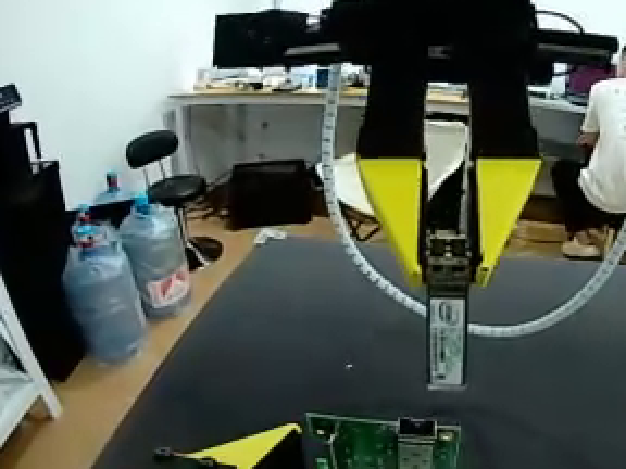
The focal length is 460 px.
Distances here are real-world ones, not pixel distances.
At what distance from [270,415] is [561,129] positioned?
257.1 centimetres

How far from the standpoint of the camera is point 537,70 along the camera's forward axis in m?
0.162

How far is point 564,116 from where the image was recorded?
7.540 ft

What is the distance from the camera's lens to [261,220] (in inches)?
107.99

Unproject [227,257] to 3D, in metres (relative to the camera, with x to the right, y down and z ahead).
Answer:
(-0.450, 0.110, 2.350)

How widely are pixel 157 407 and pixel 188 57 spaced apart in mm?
2688

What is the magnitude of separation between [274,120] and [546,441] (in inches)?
113.89

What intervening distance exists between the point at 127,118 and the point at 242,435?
2.295 meters

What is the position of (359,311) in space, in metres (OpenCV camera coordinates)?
(0.051, 0.085, 0.501)

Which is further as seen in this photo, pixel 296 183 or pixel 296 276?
pixel 296 183

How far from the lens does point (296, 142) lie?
301.0cm

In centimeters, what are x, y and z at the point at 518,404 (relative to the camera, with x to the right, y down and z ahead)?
(17.1, 14.9, 34.6)

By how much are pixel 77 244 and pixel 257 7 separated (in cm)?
212.7

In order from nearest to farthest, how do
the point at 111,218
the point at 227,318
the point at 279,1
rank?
the point at 227,318, the point at 111,218, the point at 279,1

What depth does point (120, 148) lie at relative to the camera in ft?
7.476

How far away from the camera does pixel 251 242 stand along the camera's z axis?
2496 mm

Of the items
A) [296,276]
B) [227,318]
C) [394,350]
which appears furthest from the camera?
[296,276]

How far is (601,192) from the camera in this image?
1607mm

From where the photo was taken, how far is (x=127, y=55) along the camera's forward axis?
7.143 feet

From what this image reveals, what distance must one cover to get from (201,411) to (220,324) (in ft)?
0.422

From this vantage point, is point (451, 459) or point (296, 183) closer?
point (451, 459)

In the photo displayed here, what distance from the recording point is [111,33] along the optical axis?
2.025 meters

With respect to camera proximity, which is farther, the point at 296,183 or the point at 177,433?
the point at 296,183
